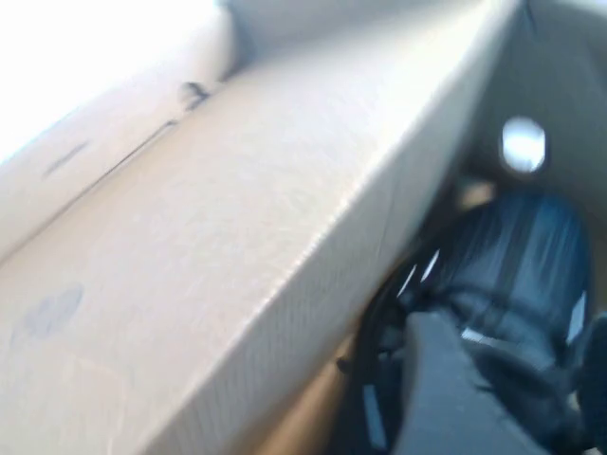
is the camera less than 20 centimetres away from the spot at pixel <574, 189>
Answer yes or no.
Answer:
no
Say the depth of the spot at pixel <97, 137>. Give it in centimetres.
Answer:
approx. 33.9 centimetres
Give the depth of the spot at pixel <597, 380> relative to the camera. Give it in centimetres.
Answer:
approx. 10.4 centimetres
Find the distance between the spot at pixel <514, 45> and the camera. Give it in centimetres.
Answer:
approx. 29.8 centimetres
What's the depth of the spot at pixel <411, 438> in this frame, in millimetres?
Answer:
approx. 67 millimetres
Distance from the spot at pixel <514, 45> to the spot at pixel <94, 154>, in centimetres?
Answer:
approx. 23.8 centimetres
